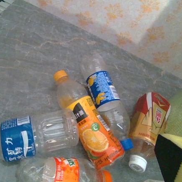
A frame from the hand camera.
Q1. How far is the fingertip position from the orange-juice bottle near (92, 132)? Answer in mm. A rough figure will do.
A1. About 212 mm

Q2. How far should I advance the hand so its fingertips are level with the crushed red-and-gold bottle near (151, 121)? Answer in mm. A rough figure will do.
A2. About 206 mm

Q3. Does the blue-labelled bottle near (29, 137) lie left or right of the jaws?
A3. Left

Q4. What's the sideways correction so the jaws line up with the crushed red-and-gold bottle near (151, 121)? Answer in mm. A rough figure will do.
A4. Right 163 mm

